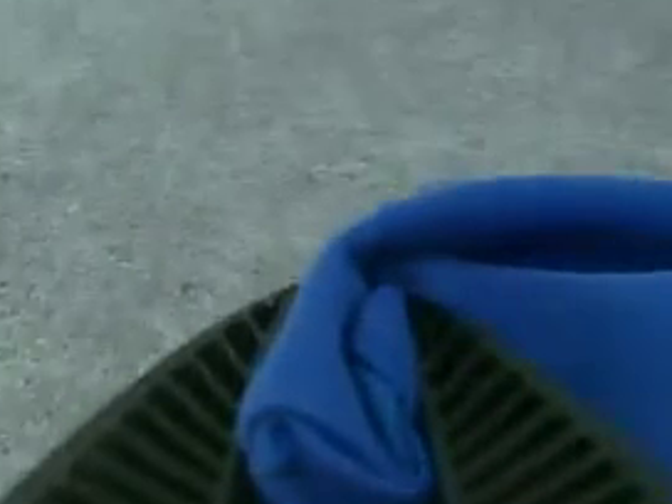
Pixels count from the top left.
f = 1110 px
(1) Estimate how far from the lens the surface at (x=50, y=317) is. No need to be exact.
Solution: 40 cm
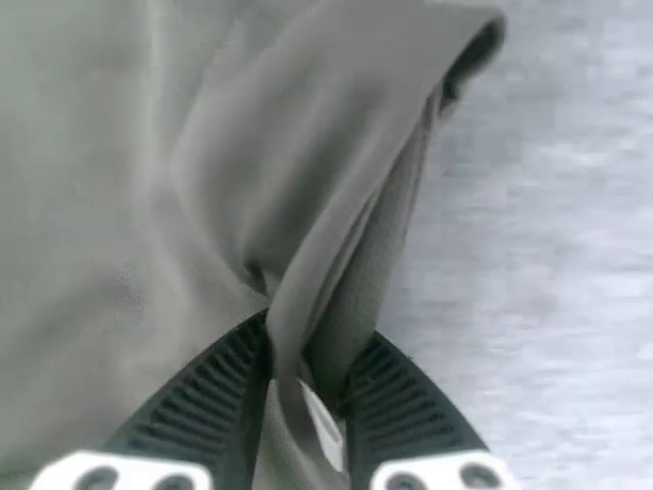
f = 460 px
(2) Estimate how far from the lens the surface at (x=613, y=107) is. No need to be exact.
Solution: 13 cm
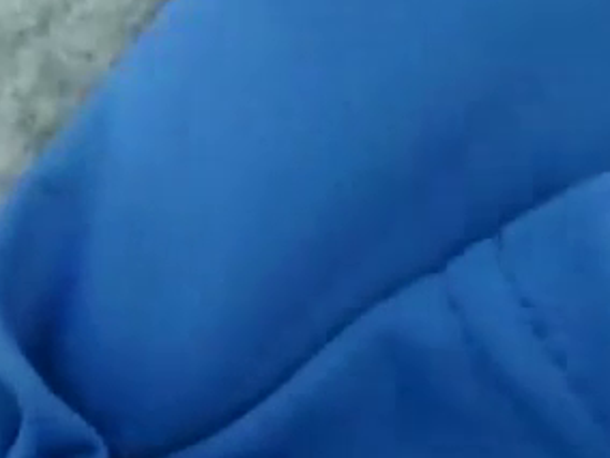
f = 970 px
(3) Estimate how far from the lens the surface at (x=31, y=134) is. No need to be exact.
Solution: 11 cm
